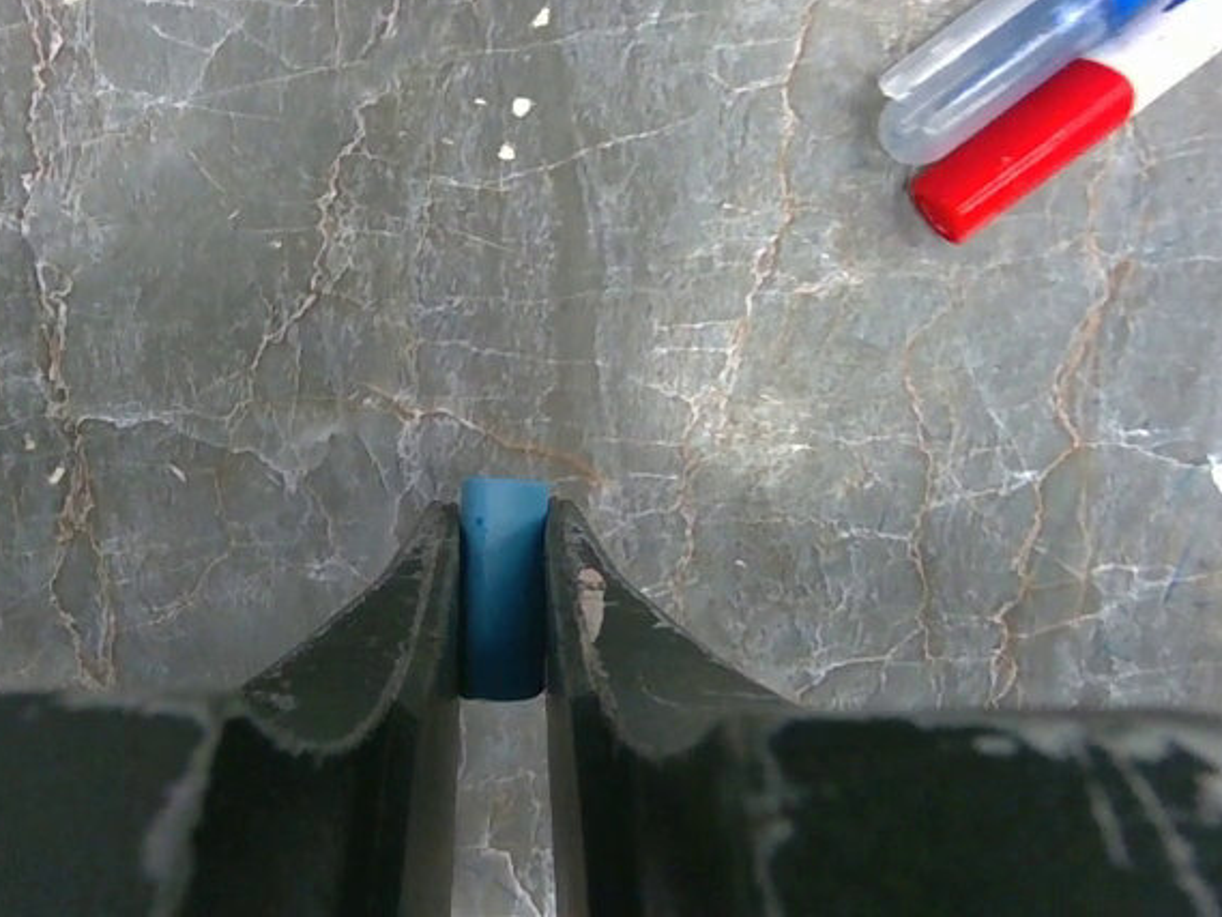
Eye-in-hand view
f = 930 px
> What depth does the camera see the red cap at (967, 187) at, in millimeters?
About 138 millimeters.
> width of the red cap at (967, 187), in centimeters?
Maybe 1.1 centimeters.
